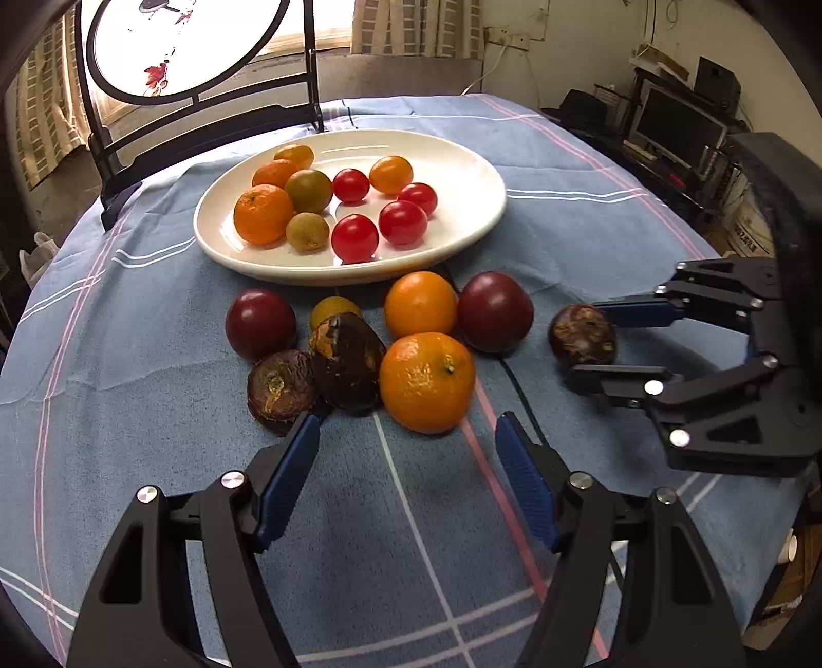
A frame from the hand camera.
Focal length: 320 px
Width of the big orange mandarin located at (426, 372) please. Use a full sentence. For the big orange mandarin located at (426, 372), the width is 3.8 centimeters.
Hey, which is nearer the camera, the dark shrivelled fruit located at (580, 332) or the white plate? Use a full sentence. Of the dark shrivelled fruit located at (580, 332) and the white plate, the one in front from the camera's view is the dark shrivelled fruit.
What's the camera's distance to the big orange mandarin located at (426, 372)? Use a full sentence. The depth of the big orange mandarin located at (426, 372) is 12.0 centimeters.
